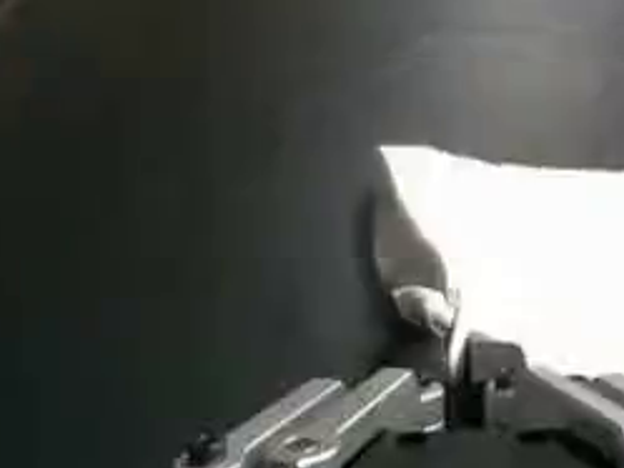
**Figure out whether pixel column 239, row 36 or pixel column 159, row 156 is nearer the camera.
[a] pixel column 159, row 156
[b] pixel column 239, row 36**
[a]

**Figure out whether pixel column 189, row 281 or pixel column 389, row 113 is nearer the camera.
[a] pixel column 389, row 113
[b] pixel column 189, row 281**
[b]

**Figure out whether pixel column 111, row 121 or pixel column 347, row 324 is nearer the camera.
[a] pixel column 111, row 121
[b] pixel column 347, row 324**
[b]

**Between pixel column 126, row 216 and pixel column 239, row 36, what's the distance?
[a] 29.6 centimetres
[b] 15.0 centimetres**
[b]

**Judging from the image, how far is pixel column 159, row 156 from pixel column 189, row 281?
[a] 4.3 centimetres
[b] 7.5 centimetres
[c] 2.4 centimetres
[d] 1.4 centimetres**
[b]

